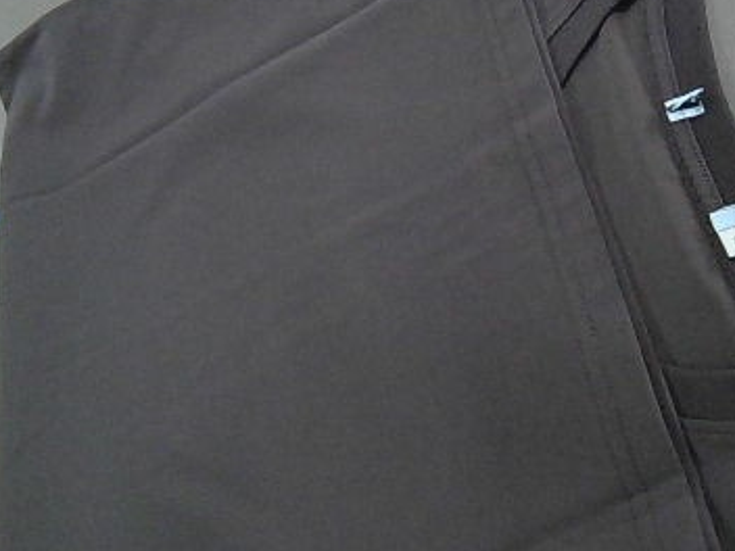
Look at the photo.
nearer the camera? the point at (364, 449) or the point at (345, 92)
Going with the point at (364, 449).
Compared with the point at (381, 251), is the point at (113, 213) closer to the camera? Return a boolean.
False
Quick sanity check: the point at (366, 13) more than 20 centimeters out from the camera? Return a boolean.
True
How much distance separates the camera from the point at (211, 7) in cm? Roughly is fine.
Roughly 52 centimeters from the viewpoint.
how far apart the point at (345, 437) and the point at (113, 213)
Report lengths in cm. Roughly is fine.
Roughly 20 centimeters in a straight line.
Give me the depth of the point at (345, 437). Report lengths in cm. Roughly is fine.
About 38 centimeters from the camera.
